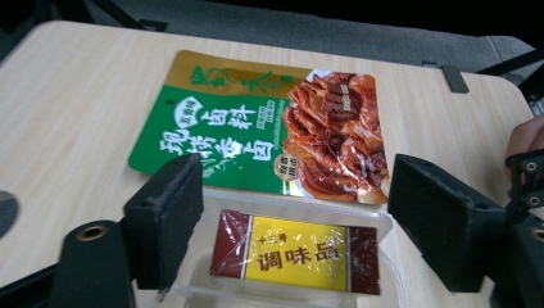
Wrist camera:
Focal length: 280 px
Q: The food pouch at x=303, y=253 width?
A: Looks like 2 centimetres.
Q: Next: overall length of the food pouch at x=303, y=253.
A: Roughly 6 centimetres.
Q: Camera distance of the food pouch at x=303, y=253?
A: That's 10 centimetres.
